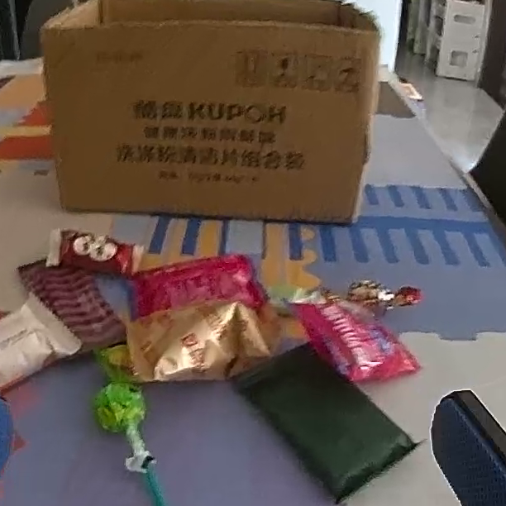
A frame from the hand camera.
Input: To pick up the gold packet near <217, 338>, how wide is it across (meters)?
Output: Probably around 0.038 meters.
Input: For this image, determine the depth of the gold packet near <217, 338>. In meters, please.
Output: 0.245 meters.
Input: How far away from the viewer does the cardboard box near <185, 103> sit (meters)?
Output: It's about 0.338 meters away.
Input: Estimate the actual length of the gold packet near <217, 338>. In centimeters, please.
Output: Around 7.5 centimeters, longest side.
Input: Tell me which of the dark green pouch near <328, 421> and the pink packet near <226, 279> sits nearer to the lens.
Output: That's the dark green pouch.
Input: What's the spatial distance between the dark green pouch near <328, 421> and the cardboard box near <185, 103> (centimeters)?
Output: Roughly 22.3 centimeters.
